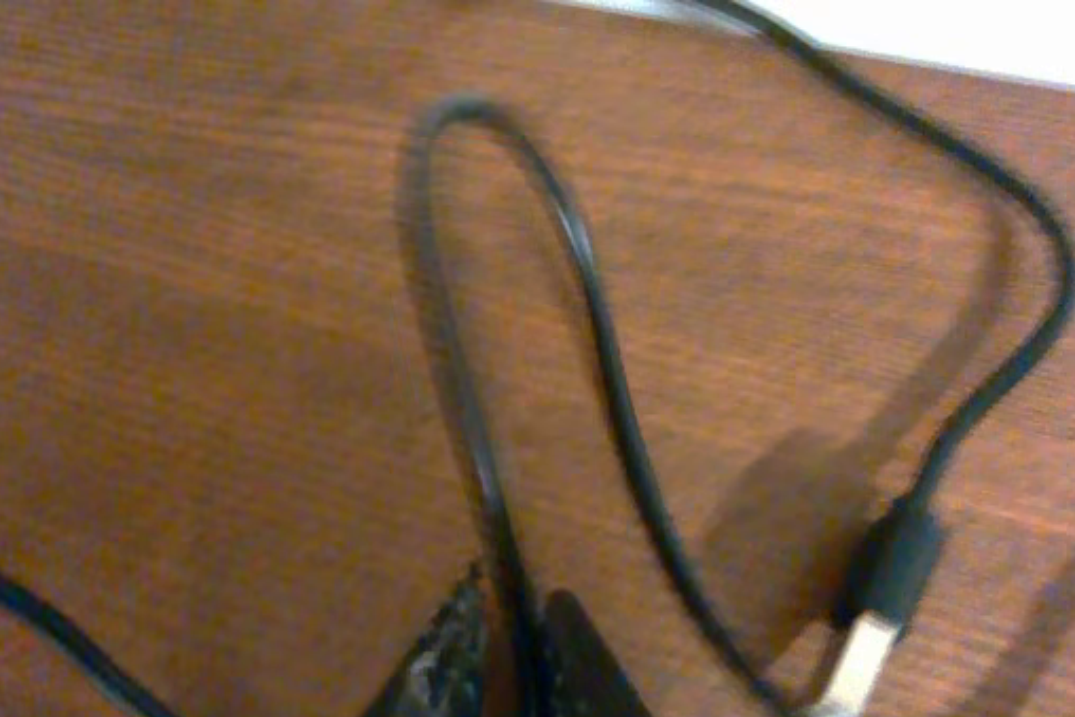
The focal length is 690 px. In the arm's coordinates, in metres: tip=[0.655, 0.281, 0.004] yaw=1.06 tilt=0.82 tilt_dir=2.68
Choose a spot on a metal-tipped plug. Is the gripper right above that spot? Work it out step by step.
Metal-tipped plug: pixel (894, 561)
Spot straight below the gripper: (521, 625)
Gap right in the image ≈ 0.053 m
Gap up in the image ≈ 0.008 m
Image right, in the arm's axes = (cos(yaw), sin(yaw)) = (cos(1.06), sin(1.06)) = (0.489, 0.872)
Image up, in the arm's axes = (-sin(yaw), cos(yaw)) = (-0.872, 0.489)
Move = gap right * image right + gap up * image up = 0.053 * (0.489, 0.872) + 0.008 * (-0.872, 0.489) = (0.019, 0.050) m
Goal = tip + move = (0.655, 0.281) + (0.019, 0.050) = (0.674, 0.331) m
Length of the move = sqrt(0.019^2 + 0.050^2) = 0.053 m
Lined up (within 0.02 m)? 0.053 >= 0.02, so no
